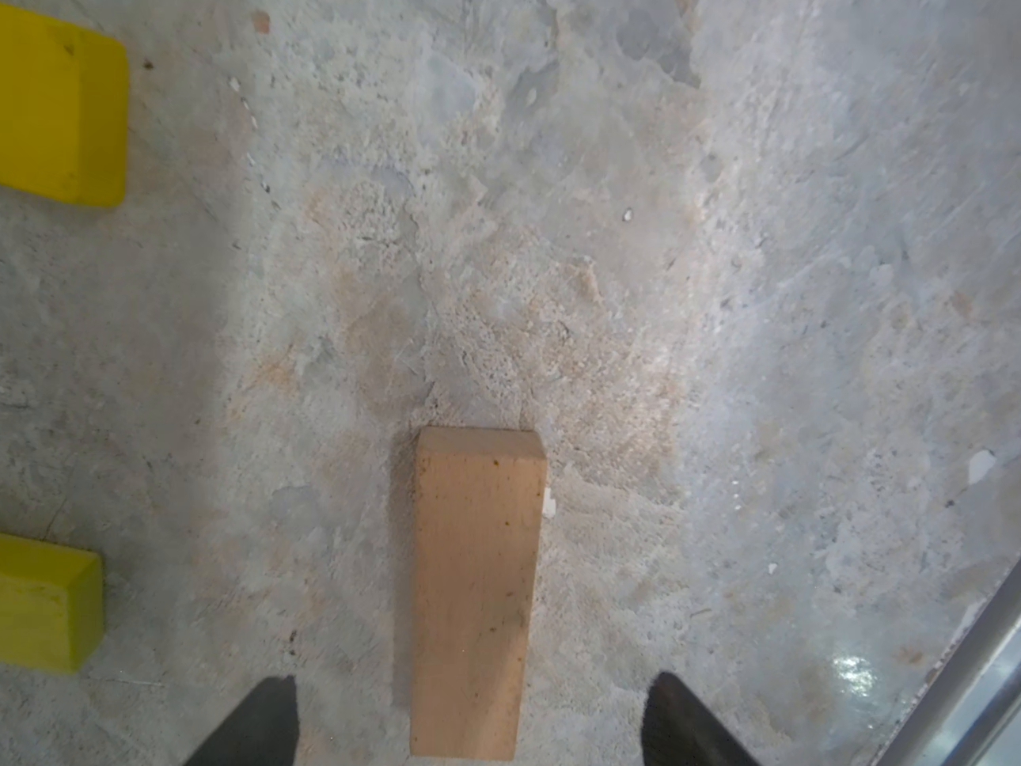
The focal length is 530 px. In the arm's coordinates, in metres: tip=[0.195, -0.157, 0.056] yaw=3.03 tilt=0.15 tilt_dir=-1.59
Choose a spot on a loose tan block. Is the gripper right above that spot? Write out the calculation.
Loose tan block: pixel (476, 591)
Spot straight below the gripper: (474, 571)
Error right in the picture ≈ 0.000 m
Error up in the picture ≈ -0.005 m
Picture right, in the arm's axes = (cos(yaw), sin(yaw)) = (cos(3.03), sin(3.03)) = (-0.994, 0.111)
Picture up, in the arm's axes = (-sin(yaw), cos(yaw)) = (-0.111, -0.994)
Move = error right × picture right + error up × picture up = 0.000 × (-0.994, 0.111) + (-0.005) × (-0.111, -0.994) = (0.001, 0.005) m
New position = tip + move = (0.195, -0.157) + (0.001, 0.005) = (0.196, -0.152) m
Distance to move = √(0.001² + 0.005²) = 0.005 m
Lined up (within 0.02 m)? 0.005 < 0.02, so yes
